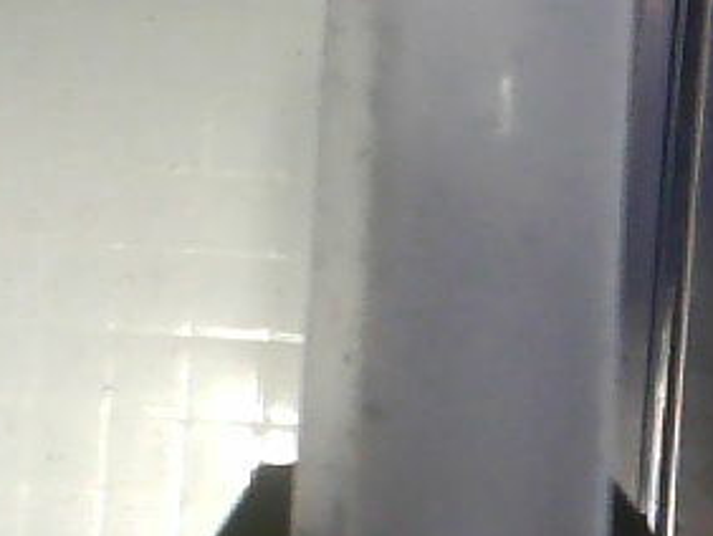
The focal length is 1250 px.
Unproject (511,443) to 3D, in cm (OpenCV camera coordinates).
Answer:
(1.0, 1.2, 8.3)

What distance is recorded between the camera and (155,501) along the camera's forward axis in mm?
284

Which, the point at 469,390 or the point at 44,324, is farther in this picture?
the point at 44,324

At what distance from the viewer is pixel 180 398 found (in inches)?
11.19

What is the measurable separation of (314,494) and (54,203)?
22.4cm

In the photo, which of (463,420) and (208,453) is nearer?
(463,420)

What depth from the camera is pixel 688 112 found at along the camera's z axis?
0.31 meters

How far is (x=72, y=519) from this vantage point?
0.29m

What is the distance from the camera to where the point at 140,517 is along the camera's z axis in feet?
0.93

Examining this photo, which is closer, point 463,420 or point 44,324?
point 463,420

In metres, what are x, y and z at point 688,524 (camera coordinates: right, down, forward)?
(0.080, 0.062, 0.302)

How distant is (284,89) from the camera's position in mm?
284

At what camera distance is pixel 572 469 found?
3.23 inches

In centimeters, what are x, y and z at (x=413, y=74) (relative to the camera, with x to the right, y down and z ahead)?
(0.4, -1.3, 8.2)

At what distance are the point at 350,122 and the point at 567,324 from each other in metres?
0.02

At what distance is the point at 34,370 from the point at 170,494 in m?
0.04

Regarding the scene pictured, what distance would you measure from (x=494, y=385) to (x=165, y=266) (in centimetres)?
21.2

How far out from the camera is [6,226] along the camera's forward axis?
292 mm

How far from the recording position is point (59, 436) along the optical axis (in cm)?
28.9

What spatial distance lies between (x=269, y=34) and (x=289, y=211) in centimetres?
4.1

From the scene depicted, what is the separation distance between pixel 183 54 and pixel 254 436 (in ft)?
0.29
